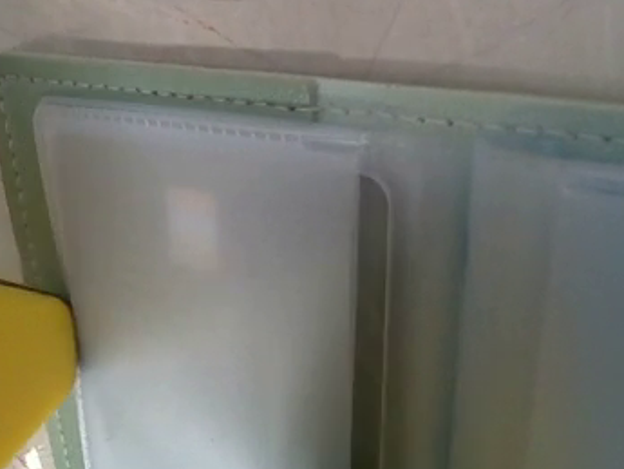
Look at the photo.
the spot at (583, 321) range from camera: 77 mm.
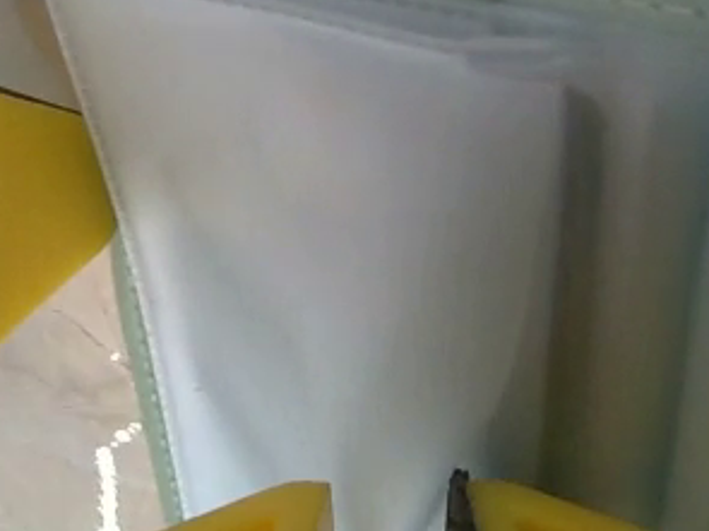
the spot at (392, 68) range from camera: 81 mm.
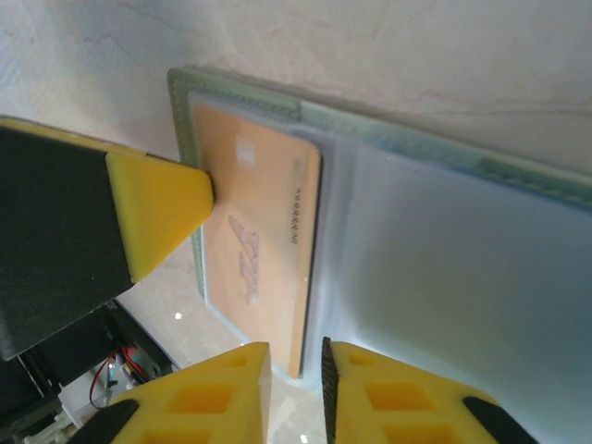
the spot at (494, 154) range from camera: 68 mm.
